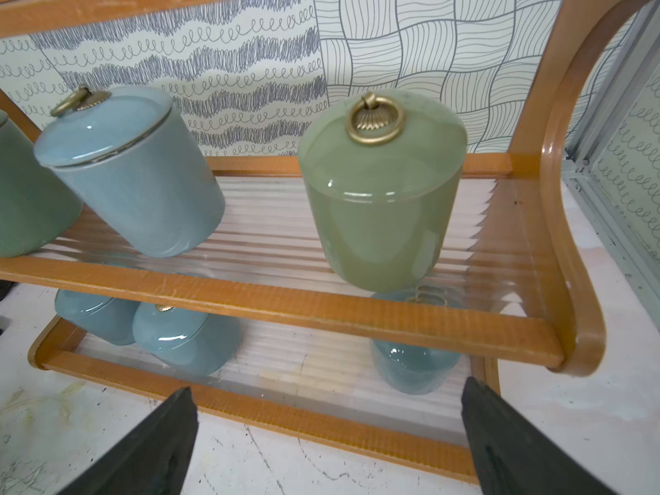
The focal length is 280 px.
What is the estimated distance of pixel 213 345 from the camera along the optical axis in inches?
10.40

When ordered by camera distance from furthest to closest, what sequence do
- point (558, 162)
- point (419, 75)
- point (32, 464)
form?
point (419, 75), point (32, 464), point (558, 162)

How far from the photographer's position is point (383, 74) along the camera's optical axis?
39.0 centimetres

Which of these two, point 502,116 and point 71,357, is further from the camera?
point 502,116

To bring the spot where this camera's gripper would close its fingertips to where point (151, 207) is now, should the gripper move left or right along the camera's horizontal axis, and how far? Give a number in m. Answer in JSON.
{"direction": "left", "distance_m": 0.113}

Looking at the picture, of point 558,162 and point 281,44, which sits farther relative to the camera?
point 281,44

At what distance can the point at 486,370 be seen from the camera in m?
0.234

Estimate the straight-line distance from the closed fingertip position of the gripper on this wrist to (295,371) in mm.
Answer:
215

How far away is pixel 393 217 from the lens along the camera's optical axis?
11.2 cm

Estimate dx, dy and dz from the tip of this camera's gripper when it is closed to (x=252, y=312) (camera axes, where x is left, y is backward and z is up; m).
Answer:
(0.046, -0.069, 0.013)

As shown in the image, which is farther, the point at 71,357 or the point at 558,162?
the point at 71,357

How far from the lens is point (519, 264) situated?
6.40 inches

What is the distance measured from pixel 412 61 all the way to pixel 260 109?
0.234 m

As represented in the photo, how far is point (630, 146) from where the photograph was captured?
380 mm

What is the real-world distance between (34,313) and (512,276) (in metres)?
0.590

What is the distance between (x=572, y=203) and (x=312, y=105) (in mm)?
387

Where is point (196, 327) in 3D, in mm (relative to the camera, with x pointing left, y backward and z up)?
(116, -240, -64)

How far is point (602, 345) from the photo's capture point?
117 mm

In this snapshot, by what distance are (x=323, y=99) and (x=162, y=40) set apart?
233 millimetres

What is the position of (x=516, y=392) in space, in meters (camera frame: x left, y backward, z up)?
(-0.170, -0.257, -0.124)

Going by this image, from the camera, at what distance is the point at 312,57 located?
380 millimetres

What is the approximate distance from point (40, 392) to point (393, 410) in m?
0.409

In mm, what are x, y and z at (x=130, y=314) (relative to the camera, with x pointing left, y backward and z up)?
(214, -297, -67)

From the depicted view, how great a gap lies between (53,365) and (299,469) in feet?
0.991

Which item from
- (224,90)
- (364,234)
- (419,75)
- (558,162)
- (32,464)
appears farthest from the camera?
(224,90)

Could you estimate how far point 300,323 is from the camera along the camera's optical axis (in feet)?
0.525

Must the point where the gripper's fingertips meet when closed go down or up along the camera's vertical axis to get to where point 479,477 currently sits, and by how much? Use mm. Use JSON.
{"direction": "down", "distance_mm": 18}
